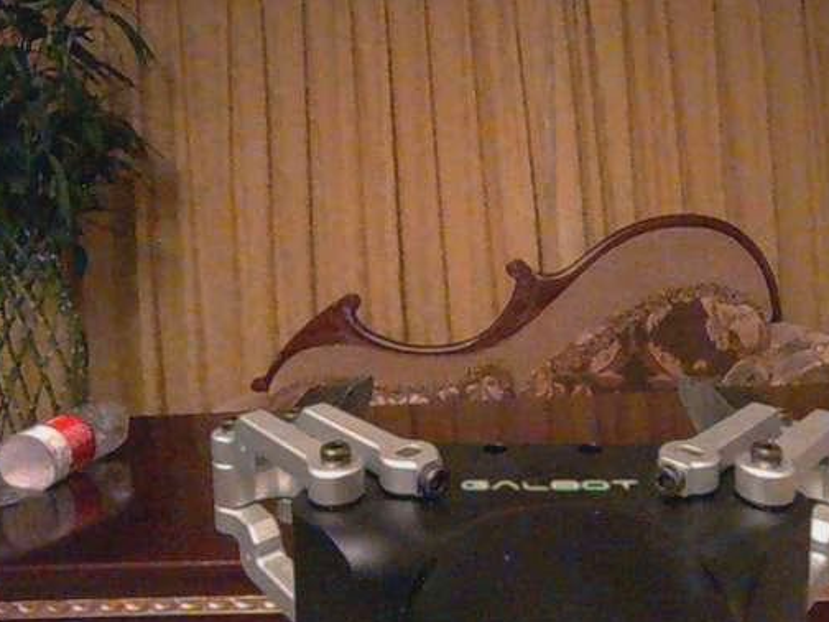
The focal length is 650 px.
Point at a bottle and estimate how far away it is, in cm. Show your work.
Pixel: (45, 453)
Opposite edges: (51, 418), (75, 470)
Apparent span = √((75 − 51)² + (470 − 418)²) = 57 px
Real span ≈ 6.1 cm
Depth = focal length × real span / apparent span = 650 × 6.1 / 57 = 69.6 cm
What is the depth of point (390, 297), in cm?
261.0
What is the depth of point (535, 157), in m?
2.559
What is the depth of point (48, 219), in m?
2.020
